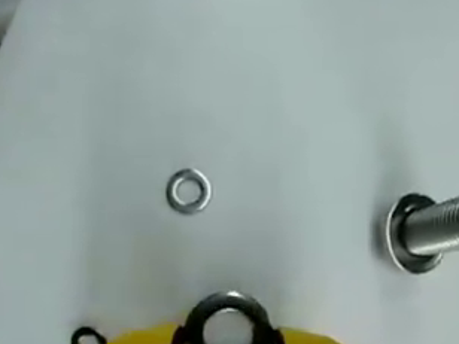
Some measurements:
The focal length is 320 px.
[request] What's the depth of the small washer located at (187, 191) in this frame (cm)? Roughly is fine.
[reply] 14 centimetres
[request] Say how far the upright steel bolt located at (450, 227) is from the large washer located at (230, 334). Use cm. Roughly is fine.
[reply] 9 centimetres
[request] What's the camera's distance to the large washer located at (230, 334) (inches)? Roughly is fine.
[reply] 5 inches
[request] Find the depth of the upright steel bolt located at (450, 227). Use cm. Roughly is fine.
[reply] 9 centimetres
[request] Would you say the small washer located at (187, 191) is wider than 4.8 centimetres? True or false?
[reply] false
